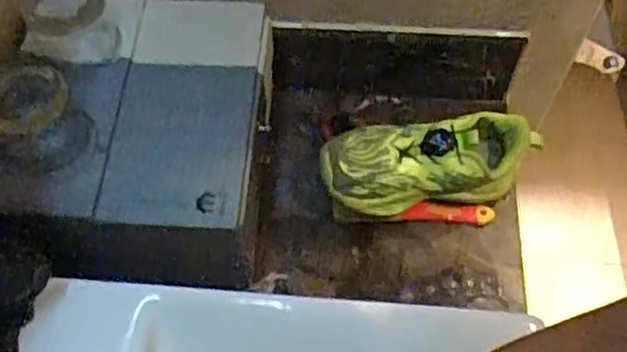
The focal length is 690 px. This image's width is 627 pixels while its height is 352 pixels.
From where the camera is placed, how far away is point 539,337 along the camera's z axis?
14.97 inches

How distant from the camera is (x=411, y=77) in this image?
0.749 m

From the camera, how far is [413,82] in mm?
756

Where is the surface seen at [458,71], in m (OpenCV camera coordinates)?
(0.156, -0.112, 0.742)

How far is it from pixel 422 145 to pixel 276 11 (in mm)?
198

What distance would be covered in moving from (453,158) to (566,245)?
956 mm

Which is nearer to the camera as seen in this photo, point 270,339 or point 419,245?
point 270,339

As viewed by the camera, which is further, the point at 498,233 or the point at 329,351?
the point at 498,233

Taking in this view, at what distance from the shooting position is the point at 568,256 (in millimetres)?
1493

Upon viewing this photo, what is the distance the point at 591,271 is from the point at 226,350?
1.180m

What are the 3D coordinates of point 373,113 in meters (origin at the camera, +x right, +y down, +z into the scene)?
(0.070, -0.072, 0.797)

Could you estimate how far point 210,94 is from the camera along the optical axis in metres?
0.617

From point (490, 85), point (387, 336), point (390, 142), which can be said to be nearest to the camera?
point (387, 336)

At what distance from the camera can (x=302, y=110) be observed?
0.768 m

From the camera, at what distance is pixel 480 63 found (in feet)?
2.395

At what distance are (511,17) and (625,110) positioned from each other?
79.6cm

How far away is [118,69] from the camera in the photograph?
62.4 cm

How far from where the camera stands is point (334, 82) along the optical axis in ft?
2.507

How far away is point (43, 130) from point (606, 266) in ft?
4.271

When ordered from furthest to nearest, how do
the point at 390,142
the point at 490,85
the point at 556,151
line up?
the point at 556,151, the point at 490,85, the point at 390,142

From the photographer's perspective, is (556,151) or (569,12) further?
(556,151)

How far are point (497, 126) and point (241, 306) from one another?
317 millimetres

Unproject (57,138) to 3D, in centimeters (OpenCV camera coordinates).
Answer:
(-21.4, -3.2, 56.8)
